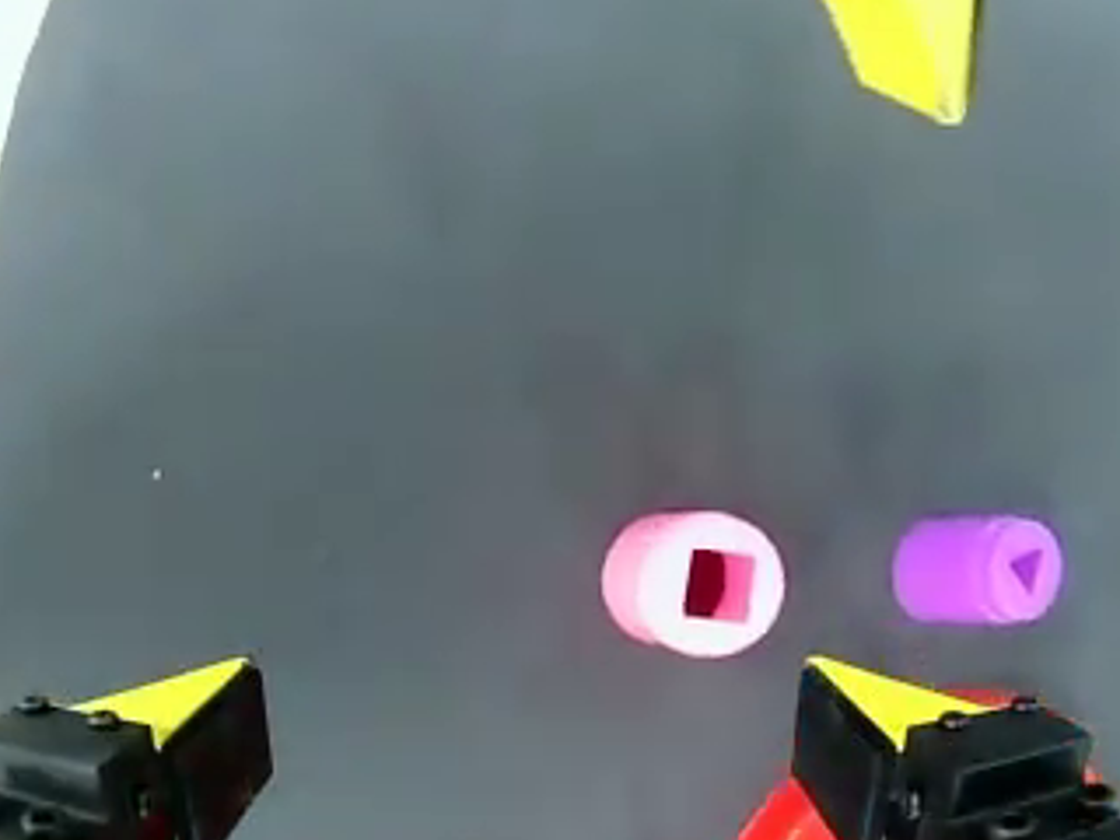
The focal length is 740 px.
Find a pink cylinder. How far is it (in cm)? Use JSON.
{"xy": [726, 575], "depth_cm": 18.2}
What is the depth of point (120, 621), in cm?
20.4
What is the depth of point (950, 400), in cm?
24.4
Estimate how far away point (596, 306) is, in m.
0.24
